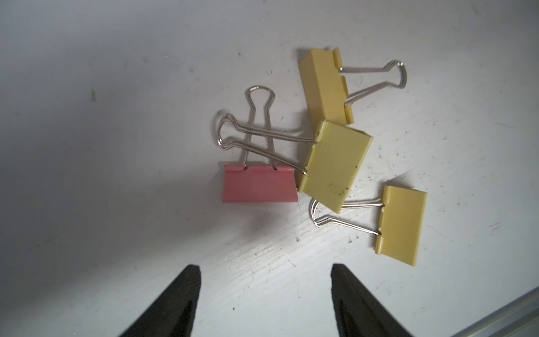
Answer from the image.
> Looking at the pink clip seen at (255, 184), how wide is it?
2.5 cm
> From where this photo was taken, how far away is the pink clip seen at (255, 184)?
13.1 cm
